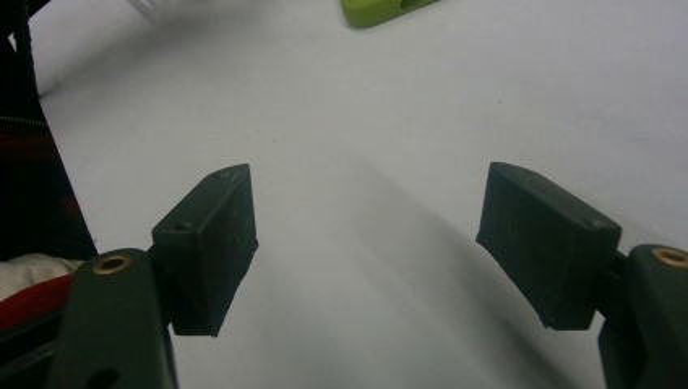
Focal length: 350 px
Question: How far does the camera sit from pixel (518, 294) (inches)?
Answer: 4.5

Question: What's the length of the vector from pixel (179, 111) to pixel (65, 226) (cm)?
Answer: 18.2

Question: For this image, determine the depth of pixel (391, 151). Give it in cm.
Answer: 16.0

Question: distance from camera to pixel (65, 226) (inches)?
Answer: 12.3

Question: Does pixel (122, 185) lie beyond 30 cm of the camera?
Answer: No.

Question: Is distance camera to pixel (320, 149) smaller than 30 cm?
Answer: Yes.

